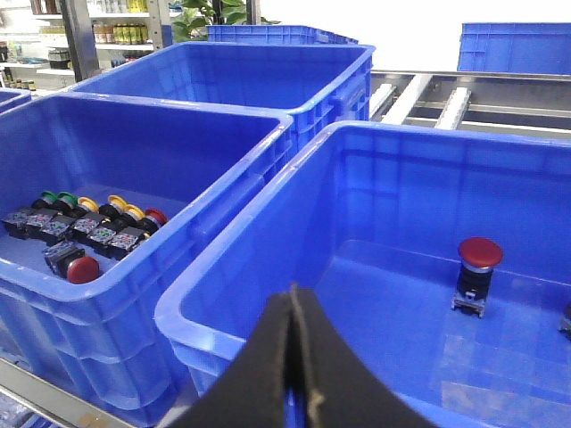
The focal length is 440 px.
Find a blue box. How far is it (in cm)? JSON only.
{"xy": [316, 73], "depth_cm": 81.9}
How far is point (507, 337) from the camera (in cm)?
42.6
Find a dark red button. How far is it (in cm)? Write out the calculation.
Location: (480, 251)
Edge pixels: (459, 252), (501, 252)
Apparent size = 501 - 459 = 42 px
True size ≈ 3.8 cm
Depth = focal length * true size / apparent size = 440 * 3.8 / 42 = 39.8 cm
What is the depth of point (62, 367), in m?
0.38
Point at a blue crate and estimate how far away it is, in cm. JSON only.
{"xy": [363, 222], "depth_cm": 54.5}
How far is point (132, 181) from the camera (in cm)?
70.6
